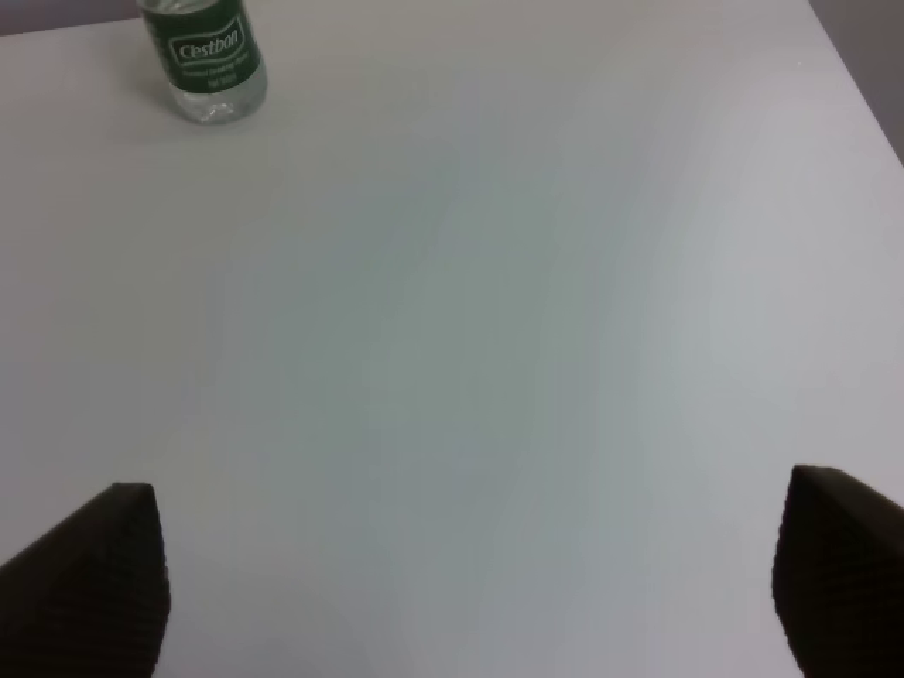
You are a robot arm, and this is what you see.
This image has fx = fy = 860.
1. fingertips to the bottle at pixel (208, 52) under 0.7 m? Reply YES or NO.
YES
